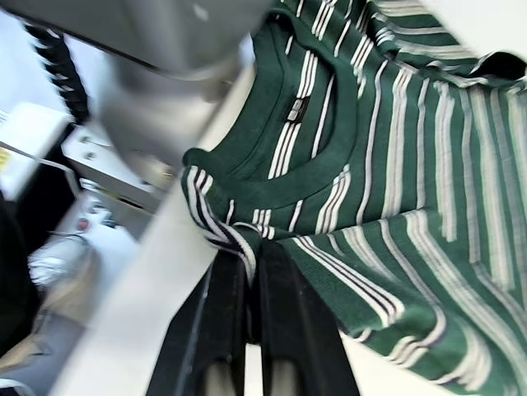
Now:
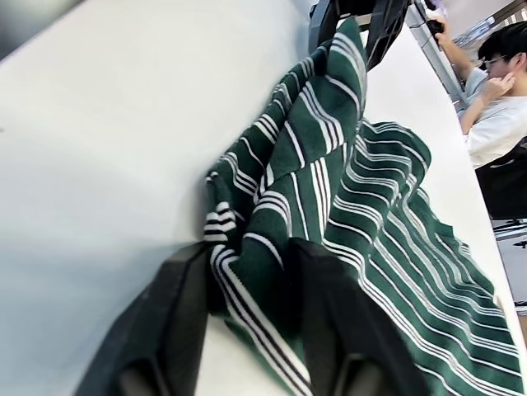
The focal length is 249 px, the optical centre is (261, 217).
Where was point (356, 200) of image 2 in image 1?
moved
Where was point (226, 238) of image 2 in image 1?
moved
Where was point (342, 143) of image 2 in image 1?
moved
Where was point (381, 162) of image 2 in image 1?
moved
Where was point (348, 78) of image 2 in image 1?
moved
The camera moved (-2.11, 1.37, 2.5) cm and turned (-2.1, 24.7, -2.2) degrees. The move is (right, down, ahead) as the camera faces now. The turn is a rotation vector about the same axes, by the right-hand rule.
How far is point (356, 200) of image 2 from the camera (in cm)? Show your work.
In image 1: it moved, so can't triangulate
Estimated depth ≈ 15.7 cm
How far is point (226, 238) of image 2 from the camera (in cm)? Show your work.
In image 1: it moved, so can't triangulate
Estimated depth ≈ 9.2 cm
